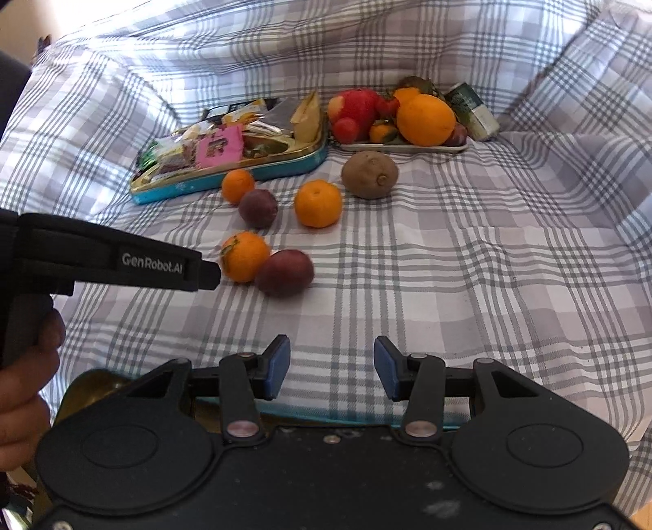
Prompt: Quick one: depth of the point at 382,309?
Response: around 21 centimetres

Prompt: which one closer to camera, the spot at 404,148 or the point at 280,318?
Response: the point at 280,318

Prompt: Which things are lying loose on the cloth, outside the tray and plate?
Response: Small orange citrus fruits, dark purplish-red fruits and a brown fuzzy fruit

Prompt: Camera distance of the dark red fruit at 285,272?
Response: around 21 centimetres

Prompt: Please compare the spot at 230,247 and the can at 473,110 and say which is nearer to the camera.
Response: the spot at 230,247

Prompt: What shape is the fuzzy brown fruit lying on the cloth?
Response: Rounded, like an egg

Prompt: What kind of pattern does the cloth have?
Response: It has a plaid pattern of crossing dark and light lines.

